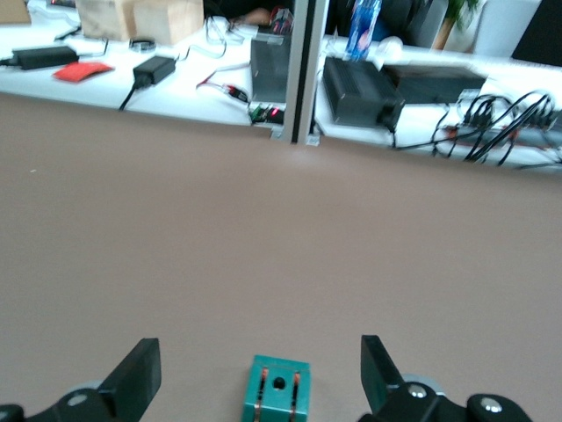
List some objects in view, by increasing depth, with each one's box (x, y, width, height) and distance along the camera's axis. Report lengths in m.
teal plastic block: [241, 355, 70, 67], 0.218 m
black electronic box: [323, 57, 82, 75], 0.590 m
black cable bundle: [397, 91, 161, 75], 0.592 m
black power adapter: [10, 46, 69, 24], 0.656 m
black power adapter: [133, 56, 43, 30], 0.661 m
red packet: [54, 62, 60, 21], 0.666 m
black electronic box: [250, 36, 41, 67], 0.683 m
black electronic box: [382, 63, 104, 41], 0.697 m
black tape roll: [129, 38, 27, 15], 0.819 m
blue plastic bottle: [345, 0, 37, 61], 0.845 m

